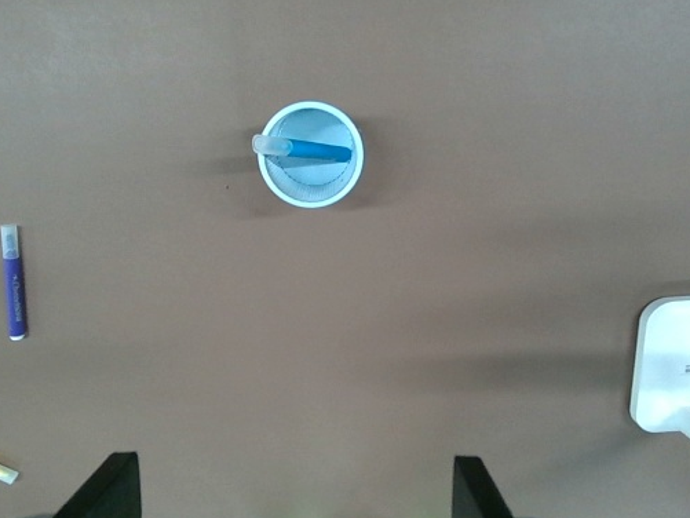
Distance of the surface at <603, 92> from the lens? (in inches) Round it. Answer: 21in
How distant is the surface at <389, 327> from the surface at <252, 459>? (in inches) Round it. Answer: 9in
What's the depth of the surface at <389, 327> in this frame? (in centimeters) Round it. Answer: 61cm
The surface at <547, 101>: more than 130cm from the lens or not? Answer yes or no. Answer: No
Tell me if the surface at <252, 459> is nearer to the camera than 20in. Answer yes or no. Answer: No
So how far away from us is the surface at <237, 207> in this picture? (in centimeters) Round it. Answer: 57cm
